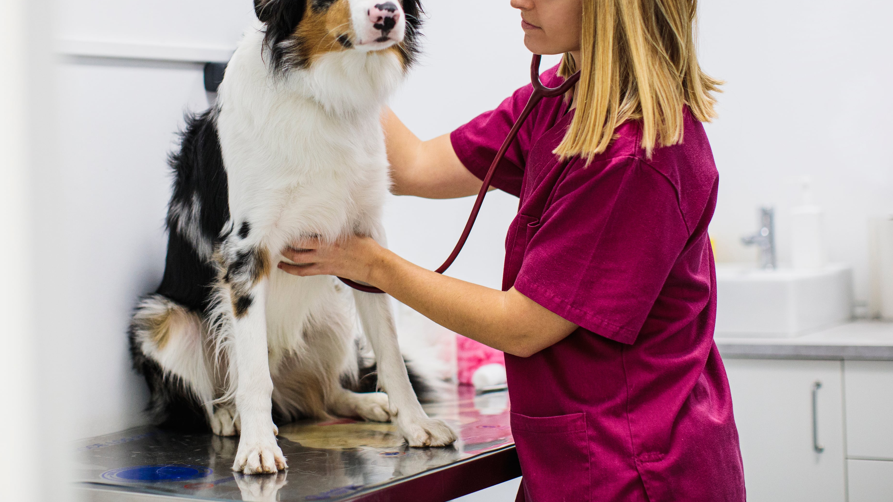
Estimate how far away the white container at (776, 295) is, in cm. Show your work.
Opposite edges: (717, 300), (853, 299)
Physical size ≈ 38.1 cm
Size in pixels = √((853 − 717)² + (300 − 299)²) = 136 px
Focal length ≈ 910 px
Depth = focal length × physical size ÷ size in pixels = 910 × 38.1 ÷ 136 = 254.9 cm
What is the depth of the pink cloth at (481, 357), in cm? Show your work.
Opposite edges: (462, 335), (462, 384)
Physical size ≈ 11.0 cm
Size in pixels = 384 − 335 = 49 px
Depth = focal length × physical size ÷ size in pixels = 910 × 11.0 ÷ 49 = 204.3 cm
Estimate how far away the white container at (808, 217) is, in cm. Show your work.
Opposite edges: (804, 176), (809, 268)
Physical size ≈ 29.4 cm
Size in pixels = √((809 − 804)² + (268 − 176)²) = 92 px
Depth = focal length × physical size ÷ size in pixels = 910 × 29.4 ÷ 92 = 290.8 cm
